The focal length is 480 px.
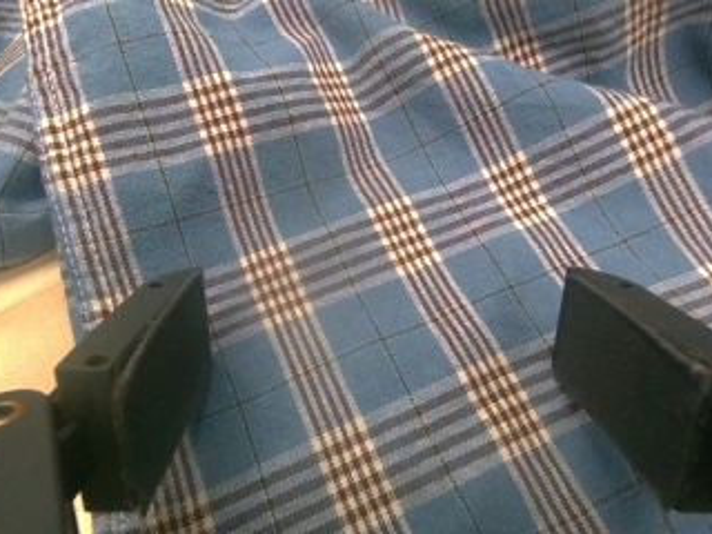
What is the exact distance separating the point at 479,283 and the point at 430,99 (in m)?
0.05

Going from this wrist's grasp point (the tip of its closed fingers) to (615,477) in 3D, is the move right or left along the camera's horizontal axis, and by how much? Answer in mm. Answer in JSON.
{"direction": "right", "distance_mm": 45}

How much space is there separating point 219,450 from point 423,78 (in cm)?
10.5

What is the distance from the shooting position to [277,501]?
9.1 centimetres

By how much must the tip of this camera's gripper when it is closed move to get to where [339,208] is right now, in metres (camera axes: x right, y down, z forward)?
(-0.009, -0.023, 0.010)

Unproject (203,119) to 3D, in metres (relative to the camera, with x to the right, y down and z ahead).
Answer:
(-0.036, -0.035, 0.112)

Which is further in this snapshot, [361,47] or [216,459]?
[361,47]

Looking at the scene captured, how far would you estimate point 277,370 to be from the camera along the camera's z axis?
0.10 m

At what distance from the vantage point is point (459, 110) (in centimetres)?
13.0

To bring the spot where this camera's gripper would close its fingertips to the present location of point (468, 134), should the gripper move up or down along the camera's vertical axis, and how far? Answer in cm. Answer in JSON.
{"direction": "up", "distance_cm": 4.3}

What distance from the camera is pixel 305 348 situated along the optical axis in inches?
4.28

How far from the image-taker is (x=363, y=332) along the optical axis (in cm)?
11.2

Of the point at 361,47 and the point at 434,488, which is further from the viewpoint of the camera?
the point at 361,47

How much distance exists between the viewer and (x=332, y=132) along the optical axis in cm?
12.5

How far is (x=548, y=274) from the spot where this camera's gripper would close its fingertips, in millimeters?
42

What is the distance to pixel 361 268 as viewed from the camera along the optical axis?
0.390ft

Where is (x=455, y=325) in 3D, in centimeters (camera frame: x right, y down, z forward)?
(2.2, 1.3, 11.1)

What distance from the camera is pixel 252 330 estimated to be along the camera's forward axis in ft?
0.36

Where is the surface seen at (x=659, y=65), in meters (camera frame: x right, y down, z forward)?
(0.089, -0.059, 0.145)

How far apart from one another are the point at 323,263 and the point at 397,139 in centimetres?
4.1

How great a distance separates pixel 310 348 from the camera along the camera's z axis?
10.9 centimetres

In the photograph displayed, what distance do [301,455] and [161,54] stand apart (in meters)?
0.10

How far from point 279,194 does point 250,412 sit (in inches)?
2.07
